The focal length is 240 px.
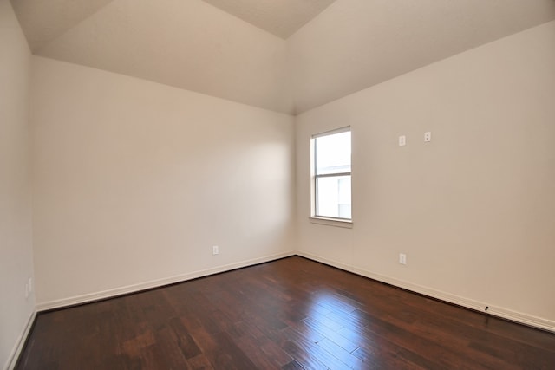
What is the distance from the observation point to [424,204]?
8.61 ft

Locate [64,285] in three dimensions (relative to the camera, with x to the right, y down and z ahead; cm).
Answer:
(-212, 100, 240)

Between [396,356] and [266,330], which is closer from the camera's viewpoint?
[396,356]

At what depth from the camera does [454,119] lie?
94.1 inches

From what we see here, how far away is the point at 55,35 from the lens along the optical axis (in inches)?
85.3

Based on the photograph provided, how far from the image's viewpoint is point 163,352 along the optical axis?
68.4 inches

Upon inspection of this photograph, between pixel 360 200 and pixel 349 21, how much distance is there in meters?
2.07

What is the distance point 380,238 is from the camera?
3021mm

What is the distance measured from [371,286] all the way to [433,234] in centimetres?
93

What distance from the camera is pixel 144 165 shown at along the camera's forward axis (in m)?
2.84

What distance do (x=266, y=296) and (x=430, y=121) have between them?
2.58m

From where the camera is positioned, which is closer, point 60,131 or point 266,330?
point 266,330

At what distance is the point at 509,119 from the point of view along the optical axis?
82.3 inches

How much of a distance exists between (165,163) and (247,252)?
1.74 m

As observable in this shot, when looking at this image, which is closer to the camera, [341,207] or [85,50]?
[85,50]

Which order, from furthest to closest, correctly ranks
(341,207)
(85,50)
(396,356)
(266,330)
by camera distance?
(341,207) → (85,50) → (266,330) → (396,356)

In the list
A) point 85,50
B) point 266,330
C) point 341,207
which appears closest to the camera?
point 266,330

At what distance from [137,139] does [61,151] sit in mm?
690

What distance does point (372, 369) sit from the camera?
1536 mm

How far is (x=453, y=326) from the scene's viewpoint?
2006mm

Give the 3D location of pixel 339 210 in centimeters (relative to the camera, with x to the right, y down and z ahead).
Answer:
(95, 39, 370)

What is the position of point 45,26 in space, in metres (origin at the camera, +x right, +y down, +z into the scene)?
(-1.94, -1.33, 2.01)

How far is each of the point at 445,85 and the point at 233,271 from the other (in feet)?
11.1
